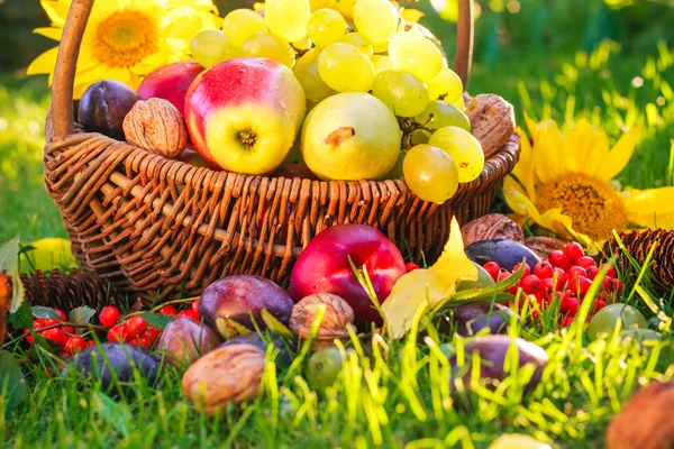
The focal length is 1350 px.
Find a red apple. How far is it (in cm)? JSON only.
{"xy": [245, 113], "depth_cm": 74.4}
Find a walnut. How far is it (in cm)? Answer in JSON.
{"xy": [224, 377], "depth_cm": 62.1}
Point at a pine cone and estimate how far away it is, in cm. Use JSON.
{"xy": [67, 290], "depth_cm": 78.7}
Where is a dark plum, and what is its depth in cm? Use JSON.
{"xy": [116, 364], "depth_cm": 66.0}
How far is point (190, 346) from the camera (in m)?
0.67
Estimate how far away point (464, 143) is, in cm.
75.8
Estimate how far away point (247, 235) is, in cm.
75.2
